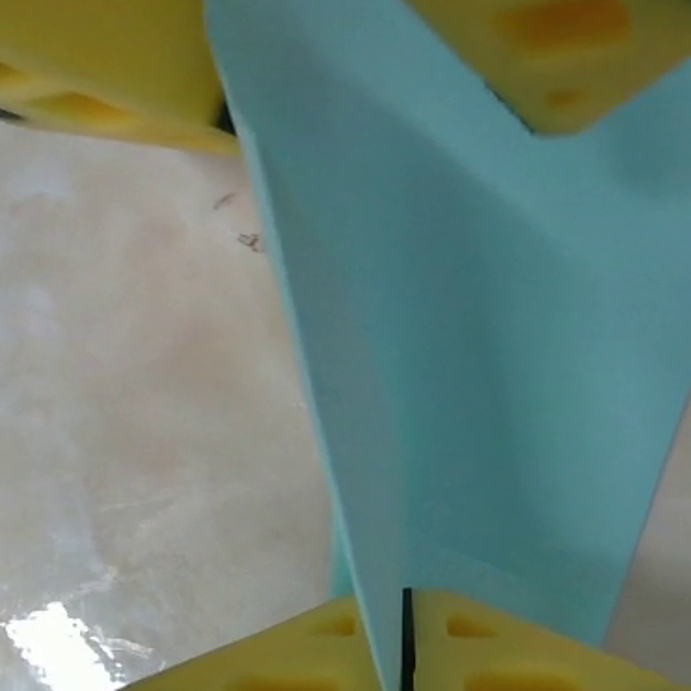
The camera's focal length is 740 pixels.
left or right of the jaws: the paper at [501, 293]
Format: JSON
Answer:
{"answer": "right"}
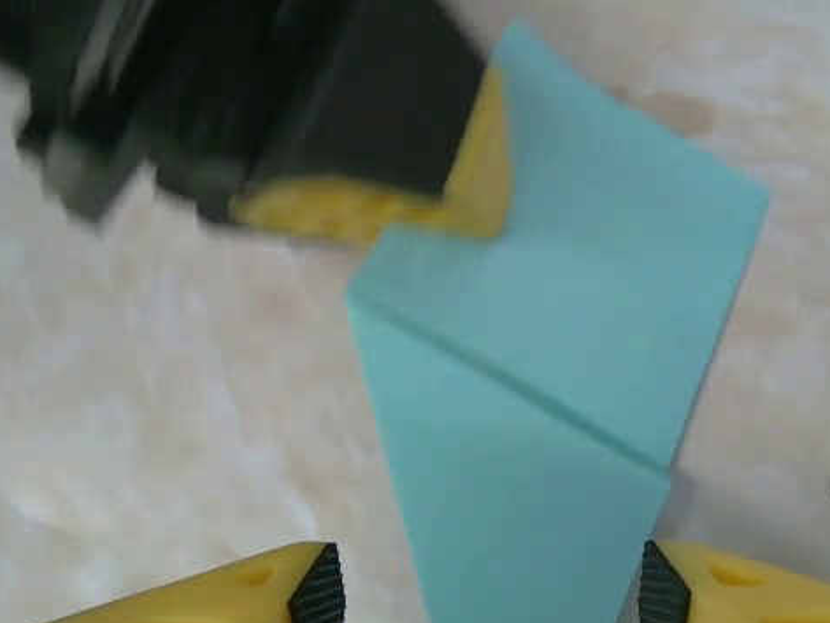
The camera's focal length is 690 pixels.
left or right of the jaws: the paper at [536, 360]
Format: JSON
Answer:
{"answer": "right"}
